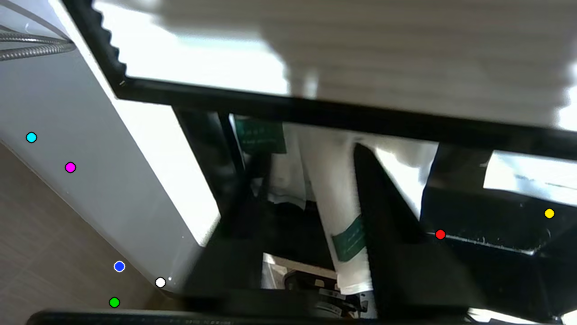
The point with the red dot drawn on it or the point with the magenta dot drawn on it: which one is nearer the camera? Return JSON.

{"result": "point with the red dot drawn on it"}

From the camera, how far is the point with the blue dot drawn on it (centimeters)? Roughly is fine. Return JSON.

{"result_cm": 127}

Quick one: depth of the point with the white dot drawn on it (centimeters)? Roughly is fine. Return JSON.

{"result_cm": 135}

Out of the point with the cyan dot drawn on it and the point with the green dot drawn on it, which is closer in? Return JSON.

{"result": "point with the cyan dot drawn on it"}

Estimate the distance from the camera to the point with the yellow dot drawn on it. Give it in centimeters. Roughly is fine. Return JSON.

{"result_cm": 16}

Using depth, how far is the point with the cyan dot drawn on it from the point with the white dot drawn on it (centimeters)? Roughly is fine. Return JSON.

{"result_cm": 82}

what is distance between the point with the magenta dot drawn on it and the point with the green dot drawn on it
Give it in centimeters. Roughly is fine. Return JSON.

{"result_cm": 67}

